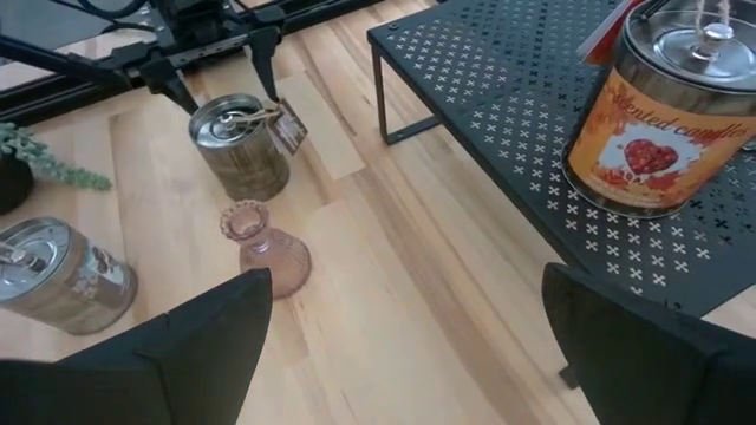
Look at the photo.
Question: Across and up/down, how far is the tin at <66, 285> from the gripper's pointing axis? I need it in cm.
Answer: 25.8 left, 10.4 down

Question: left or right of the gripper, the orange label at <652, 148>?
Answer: right

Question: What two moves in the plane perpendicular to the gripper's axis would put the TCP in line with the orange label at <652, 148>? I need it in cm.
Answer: 12.4 right, 2.1 up

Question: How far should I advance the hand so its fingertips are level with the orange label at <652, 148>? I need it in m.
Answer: 0.088

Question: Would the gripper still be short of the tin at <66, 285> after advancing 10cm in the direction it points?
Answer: Yes

